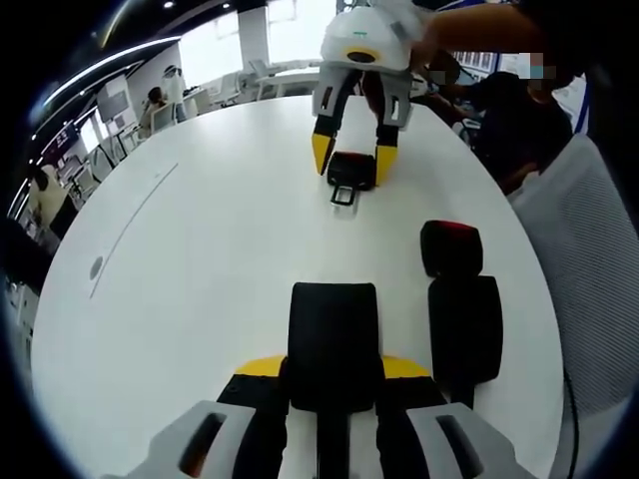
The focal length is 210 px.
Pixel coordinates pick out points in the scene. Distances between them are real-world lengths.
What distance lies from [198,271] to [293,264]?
9.1 cm

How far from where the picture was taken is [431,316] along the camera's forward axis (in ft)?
0.415

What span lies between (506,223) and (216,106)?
3875 millimetres

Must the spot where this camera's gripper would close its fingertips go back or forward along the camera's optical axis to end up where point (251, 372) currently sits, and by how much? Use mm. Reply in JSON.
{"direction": "back", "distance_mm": 34}

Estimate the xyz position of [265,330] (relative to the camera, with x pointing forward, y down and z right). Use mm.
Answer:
(141, 54, -45)

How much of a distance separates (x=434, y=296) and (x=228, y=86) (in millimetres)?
3789

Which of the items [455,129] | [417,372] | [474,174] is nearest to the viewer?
[417,372]

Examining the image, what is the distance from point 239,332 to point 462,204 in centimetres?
27.0

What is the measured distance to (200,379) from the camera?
11.6 centimetres

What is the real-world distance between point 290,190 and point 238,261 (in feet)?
0.335

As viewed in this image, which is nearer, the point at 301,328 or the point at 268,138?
the point at 301,328

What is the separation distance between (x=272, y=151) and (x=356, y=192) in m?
0.163

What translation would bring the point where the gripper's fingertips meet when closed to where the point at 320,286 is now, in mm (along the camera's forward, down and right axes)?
(7, -40, -8)

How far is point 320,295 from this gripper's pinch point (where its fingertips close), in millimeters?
36

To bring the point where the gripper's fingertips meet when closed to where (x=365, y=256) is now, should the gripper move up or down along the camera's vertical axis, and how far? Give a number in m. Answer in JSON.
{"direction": "up", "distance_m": 0.057}

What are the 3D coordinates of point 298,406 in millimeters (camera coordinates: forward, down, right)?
(92, 81, -16)

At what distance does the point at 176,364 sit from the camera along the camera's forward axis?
0.120 metres

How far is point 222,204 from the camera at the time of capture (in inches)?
8.67

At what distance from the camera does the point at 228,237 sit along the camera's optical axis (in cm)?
19.1

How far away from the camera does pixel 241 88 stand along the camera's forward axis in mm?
2409

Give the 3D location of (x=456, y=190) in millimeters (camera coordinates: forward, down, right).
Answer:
(233, -85, 168)

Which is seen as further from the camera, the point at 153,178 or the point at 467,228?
the point at 153,178

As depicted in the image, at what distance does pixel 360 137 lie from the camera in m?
0.320

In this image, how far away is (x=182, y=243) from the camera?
0.617 feet

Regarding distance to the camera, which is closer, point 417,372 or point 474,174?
point 417,372

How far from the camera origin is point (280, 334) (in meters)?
0.139

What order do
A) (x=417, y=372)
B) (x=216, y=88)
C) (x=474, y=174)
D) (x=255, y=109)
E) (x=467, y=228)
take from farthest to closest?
(x=216, y=88), (x=255, y=109), (x=474, y=174), (x=467, y=228), (x=417, y=372)
